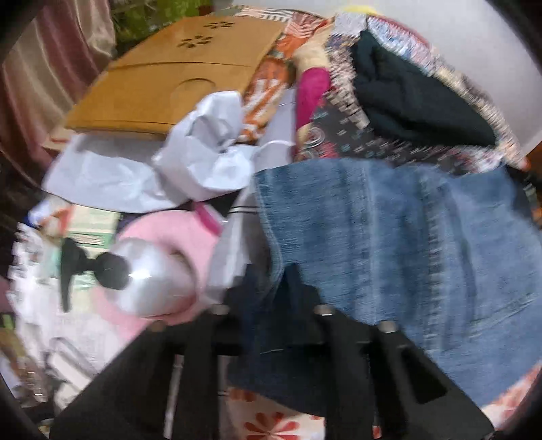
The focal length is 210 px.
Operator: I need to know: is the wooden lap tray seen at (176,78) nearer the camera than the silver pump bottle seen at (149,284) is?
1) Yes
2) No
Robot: 2
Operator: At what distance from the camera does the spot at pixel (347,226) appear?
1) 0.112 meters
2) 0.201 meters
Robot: 1
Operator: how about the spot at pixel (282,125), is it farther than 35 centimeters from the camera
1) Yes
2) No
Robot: 2
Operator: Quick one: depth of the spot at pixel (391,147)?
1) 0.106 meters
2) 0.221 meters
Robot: 2
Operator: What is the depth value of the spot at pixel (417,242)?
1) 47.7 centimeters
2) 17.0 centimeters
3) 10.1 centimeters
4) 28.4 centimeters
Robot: 3
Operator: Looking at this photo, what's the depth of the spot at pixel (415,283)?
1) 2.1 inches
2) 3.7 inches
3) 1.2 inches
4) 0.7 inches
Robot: 2
